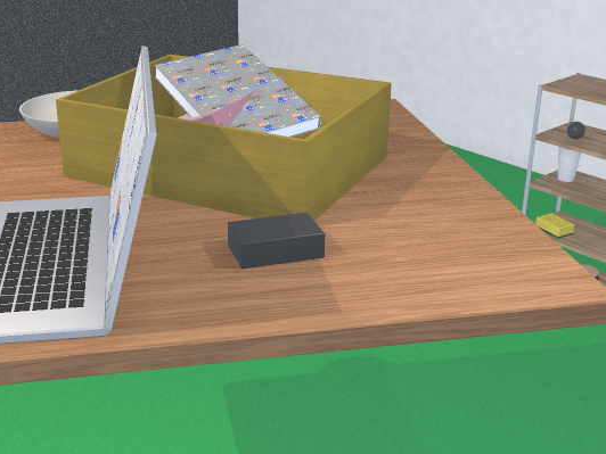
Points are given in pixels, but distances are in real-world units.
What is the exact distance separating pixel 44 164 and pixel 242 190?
0.369 metres

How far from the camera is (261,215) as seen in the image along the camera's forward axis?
1158 mm

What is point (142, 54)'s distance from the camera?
3.547ft

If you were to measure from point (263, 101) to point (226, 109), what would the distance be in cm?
7.4

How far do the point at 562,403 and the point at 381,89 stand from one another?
1399 mm

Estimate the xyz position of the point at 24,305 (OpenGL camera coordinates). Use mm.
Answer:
(-298, -84, -919)

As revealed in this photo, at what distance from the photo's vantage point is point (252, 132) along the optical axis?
3.658 ft

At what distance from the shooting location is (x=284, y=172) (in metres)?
1.117

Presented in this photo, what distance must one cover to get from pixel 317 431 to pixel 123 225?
58.25 inches

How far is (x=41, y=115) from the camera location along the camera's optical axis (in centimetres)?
149.5

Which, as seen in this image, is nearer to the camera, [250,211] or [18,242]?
[18,242]

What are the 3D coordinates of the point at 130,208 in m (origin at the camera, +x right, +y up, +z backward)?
(-0.168, 0.018, -0.842)

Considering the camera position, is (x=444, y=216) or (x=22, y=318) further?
(x=444, y=216)

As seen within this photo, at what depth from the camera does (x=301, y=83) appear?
1390 millimetres

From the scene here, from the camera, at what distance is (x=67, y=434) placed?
2.202 meters

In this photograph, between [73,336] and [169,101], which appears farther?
[169,101]

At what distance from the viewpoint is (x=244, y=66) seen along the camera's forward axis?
132.4cm

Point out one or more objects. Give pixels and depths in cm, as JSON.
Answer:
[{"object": "laptop", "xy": [25, 258], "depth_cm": 101.9}, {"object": "book", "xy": [232, 82], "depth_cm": 128.7}, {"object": "box", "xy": [276, 240], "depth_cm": 103.0}]
